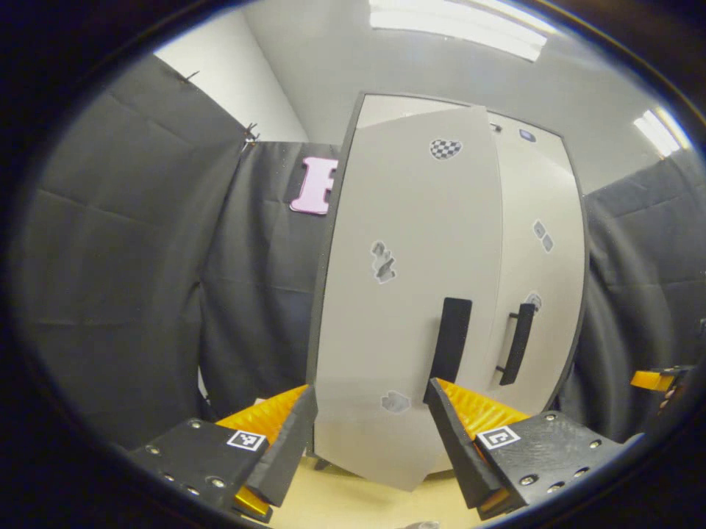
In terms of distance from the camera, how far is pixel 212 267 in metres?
0.845

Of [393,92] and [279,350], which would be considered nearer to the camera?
[393,92]

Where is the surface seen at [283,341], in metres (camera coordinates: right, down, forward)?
(-0.272, 0.335, 0.837)

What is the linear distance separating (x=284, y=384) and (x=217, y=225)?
31.67 inches

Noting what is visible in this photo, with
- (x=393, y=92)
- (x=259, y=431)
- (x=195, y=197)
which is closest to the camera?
(x=259, y=431)

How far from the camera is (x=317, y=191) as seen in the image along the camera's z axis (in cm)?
96.0

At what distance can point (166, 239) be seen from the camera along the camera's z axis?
0.642 m

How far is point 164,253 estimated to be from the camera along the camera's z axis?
0.635 metres

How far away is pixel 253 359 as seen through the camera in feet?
2.650

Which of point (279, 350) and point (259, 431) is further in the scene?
point (279, 350)

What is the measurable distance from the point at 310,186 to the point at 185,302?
74.8 centimetres

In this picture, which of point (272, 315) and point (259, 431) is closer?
point (259, 431)

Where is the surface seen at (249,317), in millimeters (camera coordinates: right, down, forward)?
(-406, 234, 835)

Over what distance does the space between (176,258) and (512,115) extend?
118.9 cm

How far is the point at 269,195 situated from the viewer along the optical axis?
0.940m

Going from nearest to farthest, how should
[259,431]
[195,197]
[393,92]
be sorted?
[259,431] < [393,92] < [195,197]

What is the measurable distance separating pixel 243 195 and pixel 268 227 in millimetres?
224

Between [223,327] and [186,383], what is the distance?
331mm

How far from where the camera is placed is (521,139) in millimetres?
374

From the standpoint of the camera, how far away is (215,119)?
0.743 meters

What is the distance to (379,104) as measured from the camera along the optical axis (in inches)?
17.44

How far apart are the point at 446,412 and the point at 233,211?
1050mm

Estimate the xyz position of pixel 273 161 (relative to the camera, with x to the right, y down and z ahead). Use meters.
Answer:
(-0.384, -0.556, 0.975)
